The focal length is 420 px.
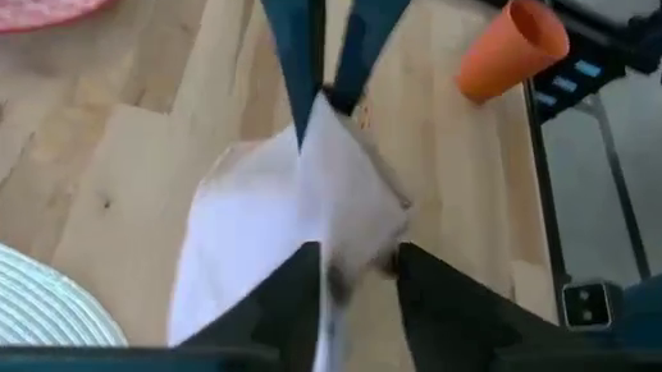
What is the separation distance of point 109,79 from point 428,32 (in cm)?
37.2

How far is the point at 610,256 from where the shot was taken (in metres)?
1.584

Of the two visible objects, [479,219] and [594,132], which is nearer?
[479,219]

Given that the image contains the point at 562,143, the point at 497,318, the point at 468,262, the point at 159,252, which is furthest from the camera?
the point at 562,143

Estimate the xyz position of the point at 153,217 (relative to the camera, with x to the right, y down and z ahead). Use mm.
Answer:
(-134, 24, 308)

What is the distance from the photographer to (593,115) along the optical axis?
1924 millimetres

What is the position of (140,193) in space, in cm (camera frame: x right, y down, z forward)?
(-14.6, 0.6, 31.2)

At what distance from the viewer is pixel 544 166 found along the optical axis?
50.5 centimetres

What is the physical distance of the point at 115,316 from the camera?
0.274m

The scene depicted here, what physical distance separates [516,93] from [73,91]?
19.57 inches

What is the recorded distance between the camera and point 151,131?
335 millimetres

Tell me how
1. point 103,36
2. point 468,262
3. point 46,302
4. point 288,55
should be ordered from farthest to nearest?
point 468,262
point 103,36
point 46,302
point 288,55

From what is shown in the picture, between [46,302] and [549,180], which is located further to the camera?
[549,180]

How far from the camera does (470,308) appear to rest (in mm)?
69

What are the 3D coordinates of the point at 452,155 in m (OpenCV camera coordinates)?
(0.132, -0.033, 0.455)

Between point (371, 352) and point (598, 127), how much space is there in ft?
6.566

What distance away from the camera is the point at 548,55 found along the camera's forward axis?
414mm

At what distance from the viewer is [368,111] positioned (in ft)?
1.419

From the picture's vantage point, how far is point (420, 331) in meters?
0.088

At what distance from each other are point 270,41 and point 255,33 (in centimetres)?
1.7

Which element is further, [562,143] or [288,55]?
[562,143]

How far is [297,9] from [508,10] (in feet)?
1.223

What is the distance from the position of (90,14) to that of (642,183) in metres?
2.190
